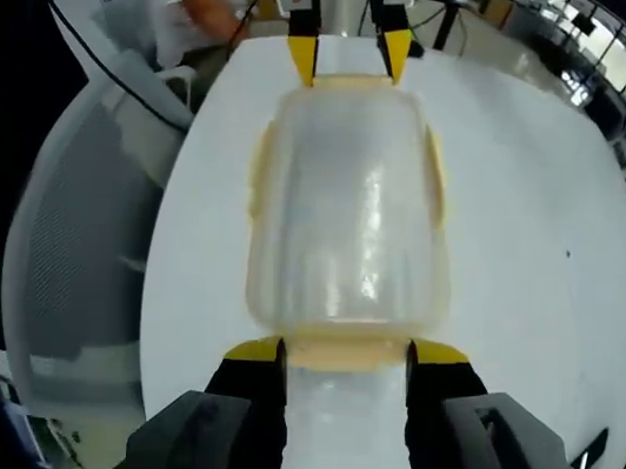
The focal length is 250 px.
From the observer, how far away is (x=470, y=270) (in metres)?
0.231

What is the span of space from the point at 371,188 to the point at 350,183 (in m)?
0.017

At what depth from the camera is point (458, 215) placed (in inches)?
10.04

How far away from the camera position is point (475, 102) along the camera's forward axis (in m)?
0.335

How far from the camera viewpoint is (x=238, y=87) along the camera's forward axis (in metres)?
0.353

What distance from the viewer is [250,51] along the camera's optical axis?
40.4cm

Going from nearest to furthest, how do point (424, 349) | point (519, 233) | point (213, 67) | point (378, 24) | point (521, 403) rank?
point (424, 349), point (378, 24), point (521, 403), point (519, 233), point (213, 67)

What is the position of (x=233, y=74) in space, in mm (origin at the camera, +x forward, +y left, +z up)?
(371, 154, 288)

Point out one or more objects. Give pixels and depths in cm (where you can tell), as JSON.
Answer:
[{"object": "clear plastic food container", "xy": [346, 220]}, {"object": "white table", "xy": [545, 240], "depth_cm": 23.7}, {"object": "grey mesh chair", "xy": [74, 250]}]

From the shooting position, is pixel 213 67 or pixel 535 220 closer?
pixel 535 220

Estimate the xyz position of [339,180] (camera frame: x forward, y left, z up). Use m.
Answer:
(0.197, -0.021, 0.044)

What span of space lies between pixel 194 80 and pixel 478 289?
785 millimetres

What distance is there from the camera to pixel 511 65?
1732 millimetres

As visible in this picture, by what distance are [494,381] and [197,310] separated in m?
0.330

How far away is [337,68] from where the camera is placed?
0.362m

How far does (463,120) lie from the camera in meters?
0.315

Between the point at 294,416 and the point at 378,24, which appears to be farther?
the point at 294,416

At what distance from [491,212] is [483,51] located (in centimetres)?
310.2
